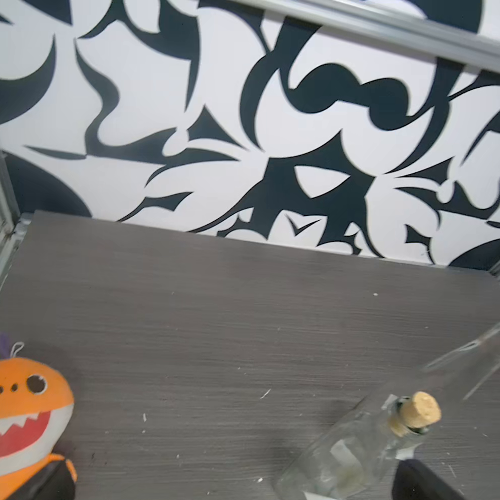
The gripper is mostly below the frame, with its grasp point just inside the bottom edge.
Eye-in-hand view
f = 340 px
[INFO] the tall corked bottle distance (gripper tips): 26.2 cm
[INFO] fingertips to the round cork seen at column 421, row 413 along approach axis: 12.3 cm
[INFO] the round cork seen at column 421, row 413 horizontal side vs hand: right
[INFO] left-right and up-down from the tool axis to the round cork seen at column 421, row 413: right by 14.4 cm, then down by 10.3 cm
